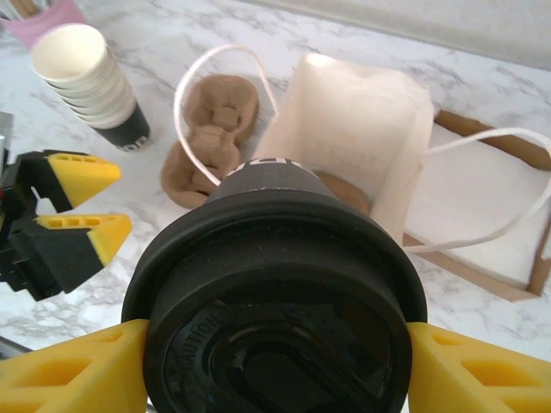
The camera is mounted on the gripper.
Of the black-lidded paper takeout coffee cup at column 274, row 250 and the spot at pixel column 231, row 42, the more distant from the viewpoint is the spot at pixel column 231, row 42.
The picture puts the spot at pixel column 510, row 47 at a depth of 23 in.
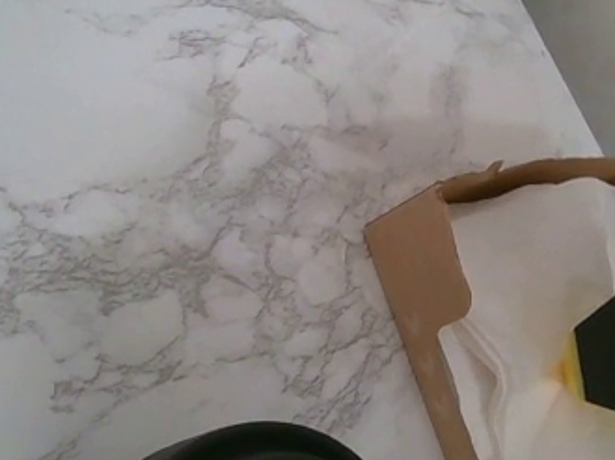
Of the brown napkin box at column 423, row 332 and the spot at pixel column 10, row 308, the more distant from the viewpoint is the brown napkin box at column 423, row 332.
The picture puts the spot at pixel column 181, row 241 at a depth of 12 in.
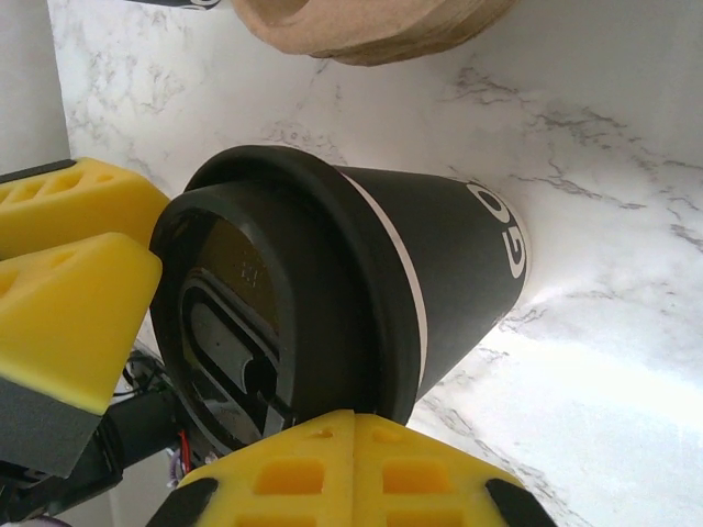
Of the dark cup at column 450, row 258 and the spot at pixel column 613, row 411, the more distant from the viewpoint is the spot at pixel column 613, row 411.
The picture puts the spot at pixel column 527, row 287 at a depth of 7 in.
